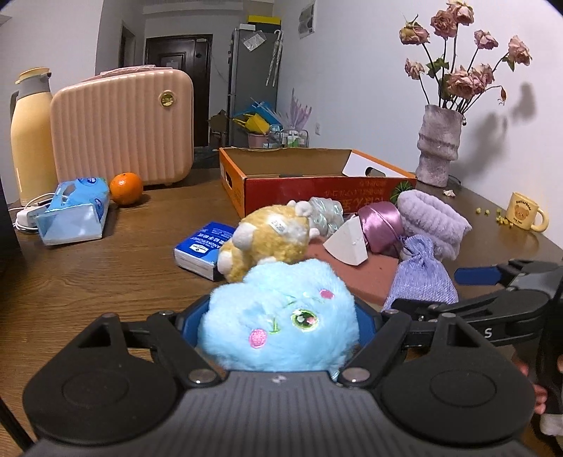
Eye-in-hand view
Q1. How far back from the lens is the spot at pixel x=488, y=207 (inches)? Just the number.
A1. 23.1

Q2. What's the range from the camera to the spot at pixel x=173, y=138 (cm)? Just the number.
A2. 44.3

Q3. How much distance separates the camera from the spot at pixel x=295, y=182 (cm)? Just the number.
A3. 35.6

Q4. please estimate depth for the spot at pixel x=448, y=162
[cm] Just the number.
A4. 65.4

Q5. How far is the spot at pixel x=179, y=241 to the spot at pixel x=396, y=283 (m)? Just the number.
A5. 0.259

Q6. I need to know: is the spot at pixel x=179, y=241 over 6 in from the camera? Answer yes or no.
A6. Yes.

